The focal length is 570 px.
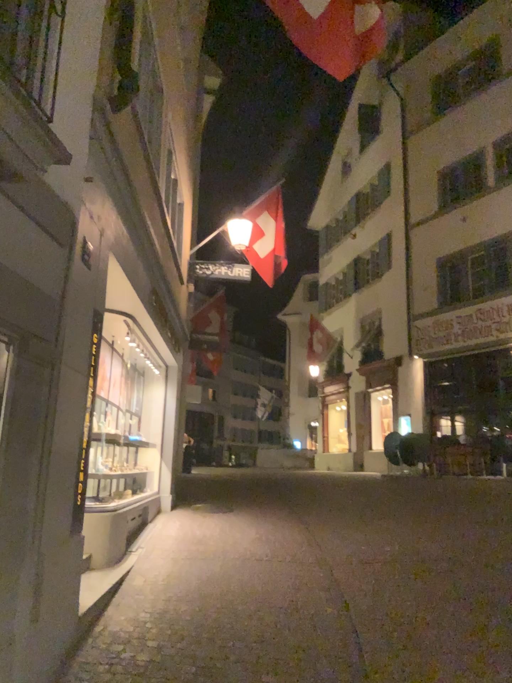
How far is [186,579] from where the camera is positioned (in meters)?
4.86

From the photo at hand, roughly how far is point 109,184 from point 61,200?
1182mm

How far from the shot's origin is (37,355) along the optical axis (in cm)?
288

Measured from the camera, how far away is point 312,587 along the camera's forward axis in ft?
15.7

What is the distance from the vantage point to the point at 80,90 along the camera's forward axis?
3240 millimetres

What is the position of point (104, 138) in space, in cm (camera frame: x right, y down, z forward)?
(-104, -135, 393)

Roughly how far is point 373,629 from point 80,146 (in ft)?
12.2

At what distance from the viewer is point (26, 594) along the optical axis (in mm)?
2787

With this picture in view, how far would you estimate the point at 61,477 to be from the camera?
3238 mm

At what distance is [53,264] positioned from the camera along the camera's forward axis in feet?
9.84

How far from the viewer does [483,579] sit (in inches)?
193

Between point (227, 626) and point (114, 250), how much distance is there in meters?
2.94

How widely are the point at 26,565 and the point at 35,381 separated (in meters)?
0.89

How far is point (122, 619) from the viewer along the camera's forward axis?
13.0 ft

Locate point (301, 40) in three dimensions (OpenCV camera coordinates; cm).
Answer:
(31, -199, 386)

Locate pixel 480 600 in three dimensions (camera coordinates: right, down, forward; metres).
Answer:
(1.76, 2.08, 4.47)
